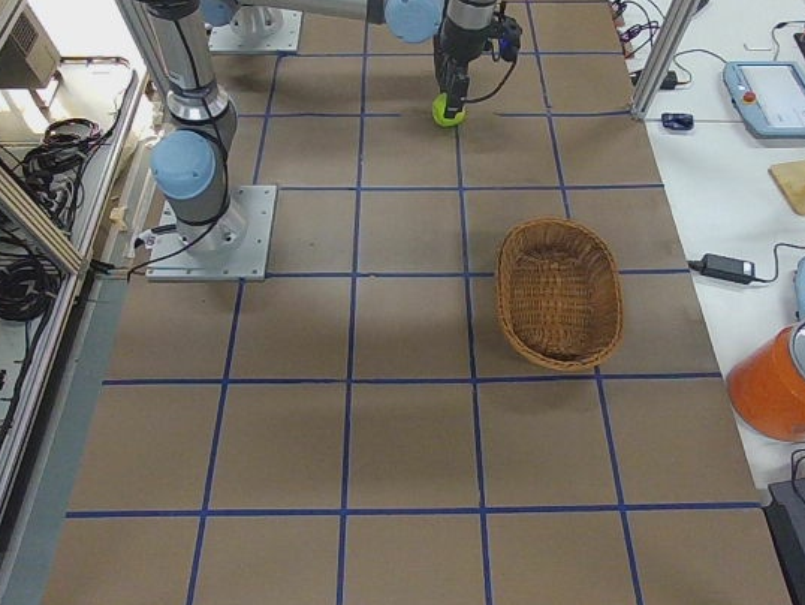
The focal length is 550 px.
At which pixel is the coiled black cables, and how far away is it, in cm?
(18, 291), 198.4 cm
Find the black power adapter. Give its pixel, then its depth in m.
(709, 265), 1.257 m
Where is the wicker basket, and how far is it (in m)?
(560, 291), 1.140 m
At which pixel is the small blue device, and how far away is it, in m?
(675, 122), 1.494 m
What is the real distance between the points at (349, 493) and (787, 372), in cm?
78.3
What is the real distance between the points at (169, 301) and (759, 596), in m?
1.185
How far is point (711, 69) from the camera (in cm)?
162.1
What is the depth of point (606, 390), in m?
1.052
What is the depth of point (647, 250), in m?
1.207
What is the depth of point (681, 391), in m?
1.048
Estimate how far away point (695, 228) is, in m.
1.335
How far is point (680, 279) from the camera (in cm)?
117.4
